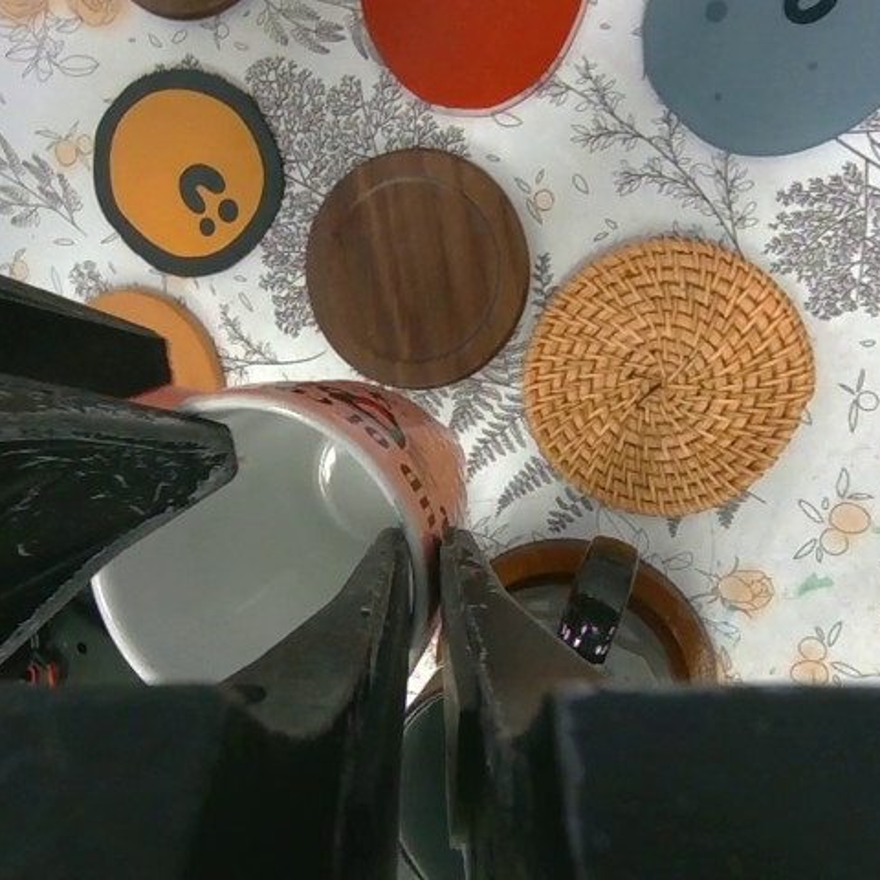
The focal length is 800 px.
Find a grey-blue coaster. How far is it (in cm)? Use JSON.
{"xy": [798, 55], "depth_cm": 25.3}
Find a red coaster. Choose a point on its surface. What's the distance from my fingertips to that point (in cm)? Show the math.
Where the fingertips would meet: pixel (425, 546), depth ~ 14.9 cm
Red coaster: pixel (470, 37), depth ~ 28.3 cm
Ahead = object depth - fingertip depth = 28.3 - 14.9 = 13.4 cm
Right of the fingertips ~ 1.5 cm
Down from the fingertips ~ -16.6 cm
Total distance = sqrt(ahead**2 + right**2 + down**2) = sqrt(13.4**2 + 1.5**2 + (-16.6)**2) = 21.4 cm
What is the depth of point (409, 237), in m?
0.300
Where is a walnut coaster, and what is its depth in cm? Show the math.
Pixel: (415, 266)
Opposite edges: (388, 152), (446, 383)
Size in pixels = sqrt((446 - 388)**2 + (383 - 152)**2) = 238 px
Actual size ~ 8.9 cm
Depth = focal length * actual size / size in pixels = 800 * 8.9 / 238 = 29.9 cm
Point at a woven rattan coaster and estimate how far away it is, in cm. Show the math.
Pixel: (668, 376)
Opposite edges: (583, 491), (749, 263)
Size in pixels = sqrt((749 - 583)**2 + (491 - 263)**2) = 282 px
Actual size ~ 9.8 cm
Depth = focal length * actual size / size in pixels = 800 * 9.8 / 282 = 27.8 cm
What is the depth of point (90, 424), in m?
0.122
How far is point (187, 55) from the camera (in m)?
0.321
